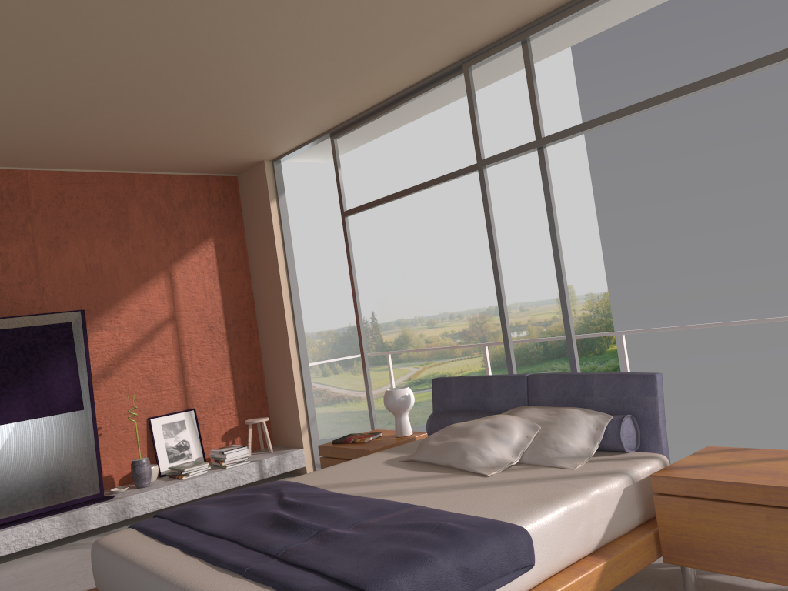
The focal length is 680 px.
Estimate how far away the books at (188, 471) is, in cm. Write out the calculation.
Edges: (166, 473), (209, 468)
Physical size: about 39.7 cm
Apparent size = sqrt((209 - 166)^2 + (473 - 468)^2) = 43 px
Distance from the camera = focal length * physical size / apparent size = 680 * 39.7 / 43 = 627.8 cm
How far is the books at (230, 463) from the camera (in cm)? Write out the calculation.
Edges: (210, 465), (250, 461)
Physical size: about 37.7 cm
Apparent size = sqrt((250 - 210)^2 + (465 - 461)^2) = 40 px
Distance from the camera = focal length * physical size / apparent size = 680 * 37.7 / 40 = 640.9 cm
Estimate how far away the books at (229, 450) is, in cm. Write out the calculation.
Edges: (210, 451), (247, 447)
Physical size: about 35.7 cm
Apparent size = sqrt((247 - 210)^2 + (451 - 447)^2) = 37 px
Distance from the camera = focal length * physical size / apparent size = 680 * 35.7 / 37 = 656.1 cm
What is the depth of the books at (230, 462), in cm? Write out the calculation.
Edges: (210, 465), (250, 460)
Physical size: about 37.6 cm
Apparent size = sqrt((250 - 210)^2 + (465 - 460)^2) = 40 px
Distance from the camera = focal length * physical size / apparent size = 680 * 37.6 / 40 = 639.2 cm
